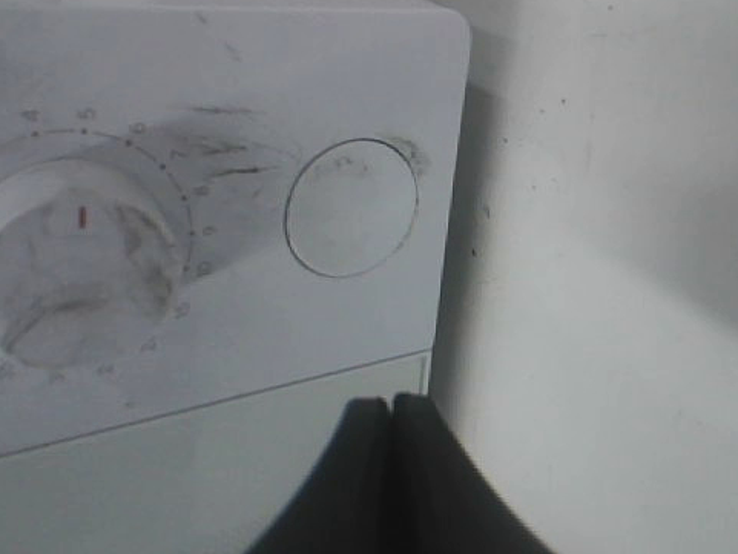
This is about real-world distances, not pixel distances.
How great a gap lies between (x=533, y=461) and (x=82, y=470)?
0.384 feet

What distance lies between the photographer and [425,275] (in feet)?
0.67

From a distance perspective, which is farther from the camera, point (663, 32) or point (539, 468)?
point (539, 468)

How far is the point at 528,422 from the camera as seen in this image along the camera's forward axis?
21.4cm

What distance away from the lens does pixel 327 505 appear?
85 millimetres

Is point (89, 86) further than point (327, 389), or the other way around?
point (327, 389)

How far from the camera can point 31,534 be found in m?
0.18

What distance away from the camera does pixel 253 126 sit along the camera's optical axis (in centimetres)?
16.4

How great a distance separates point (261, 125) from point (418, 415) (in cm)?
8.2

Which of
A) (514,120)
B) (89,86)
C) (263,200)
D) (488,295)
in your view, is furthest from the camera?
(488,295)

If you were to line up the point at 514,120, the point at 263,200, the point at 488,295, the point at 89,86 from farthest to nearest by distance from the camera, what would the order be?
the point at 488,295 → the point at 514,120 → the point at 263,200 → the point at 89,86

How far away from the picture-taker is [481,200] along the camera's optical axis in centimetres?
21.8

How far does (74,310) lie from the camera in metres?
0.14

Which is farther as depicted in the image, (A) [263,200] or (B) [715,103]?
(A) [263,200]

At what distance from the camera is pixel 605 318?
7.11 inches

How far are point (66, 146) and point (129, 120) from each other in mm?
13

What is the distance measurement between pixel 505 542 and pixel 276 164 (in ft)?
0.36

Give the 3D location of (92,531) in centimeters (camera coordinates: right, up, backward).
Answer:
(-6.6, -6.1, -18.9)

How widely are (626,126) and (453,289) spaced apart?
8.6 centimetres

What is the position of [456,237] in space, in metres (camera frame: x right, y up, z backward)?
(0.027, 0.012, -0.232)

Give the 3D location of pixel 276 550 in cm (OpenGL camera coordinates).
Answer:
(-0.9, -2.7, -7.7)

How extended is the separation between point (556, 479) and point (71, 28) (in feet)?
0.52

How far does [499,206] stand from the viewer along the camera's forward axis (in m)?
0.21
